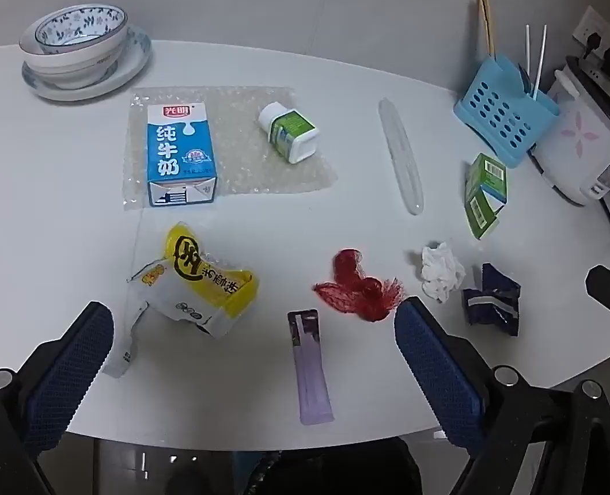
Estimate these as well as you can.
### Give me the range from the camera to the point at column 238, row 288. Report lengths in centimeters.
30.3 centimeters

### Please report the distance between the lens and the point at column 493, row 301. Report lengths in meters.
0.361 meters

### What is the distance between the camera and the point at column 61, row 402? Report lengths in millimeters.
66 millimeters

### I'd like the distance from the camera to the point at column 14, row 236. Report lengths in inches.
10.5 inches

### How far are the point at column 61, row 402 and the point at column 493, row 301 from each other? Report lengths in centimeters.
40.3 centimeters

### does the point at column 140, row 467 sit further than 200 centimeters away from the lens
no

